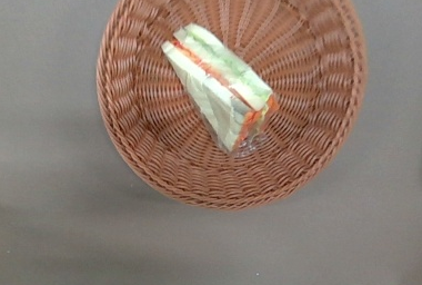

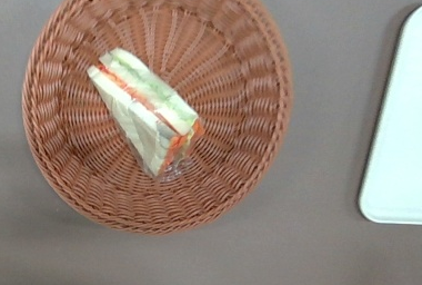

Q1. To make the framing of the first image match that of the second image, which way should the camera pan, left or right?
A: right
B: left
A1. A: right

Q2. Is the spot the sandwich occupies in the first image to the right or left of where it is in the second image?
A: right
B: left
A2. A: right

